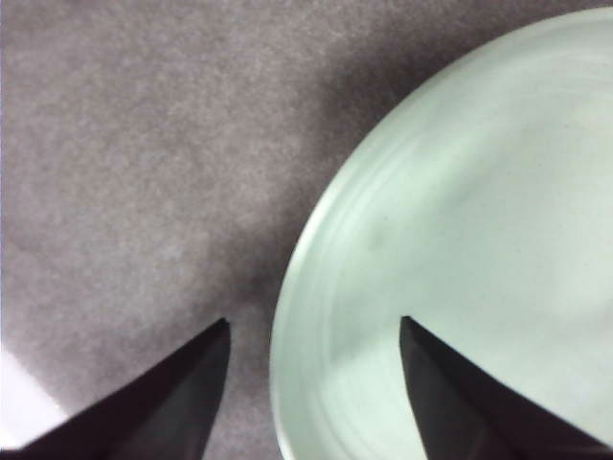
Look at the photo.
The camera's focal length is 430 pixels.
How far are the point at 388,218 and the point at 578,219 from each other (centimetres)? 7.1
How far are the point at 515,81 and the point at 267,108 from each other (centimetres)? 7.2
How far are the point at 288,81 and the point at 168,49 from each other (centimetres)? 3.4
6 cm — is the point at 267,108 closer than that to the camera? no
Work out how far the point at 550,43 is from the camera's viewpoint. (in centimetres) 11.4
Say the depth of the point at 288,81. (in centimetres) 12.8
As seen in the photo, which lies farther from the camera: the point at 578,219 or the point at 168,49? point at 578,219
